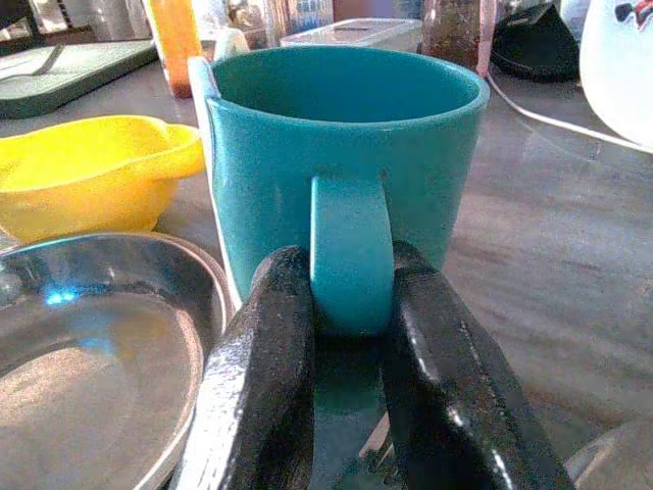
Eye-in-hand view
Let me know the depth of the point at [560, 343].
Somewhere near 16.1 centimetres.

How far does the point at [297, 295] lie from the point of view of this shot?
It's about 7.0 centimetres away.

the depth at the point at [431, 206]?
The depth is 10.4 centimetres.

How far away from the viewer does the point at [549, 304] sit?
Its depth is about 17.9 centimetres.

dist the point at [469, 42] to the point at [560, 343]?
approx 37.7 centimetres

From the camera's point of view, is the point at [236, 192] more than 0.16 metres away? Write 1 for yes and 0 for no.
0

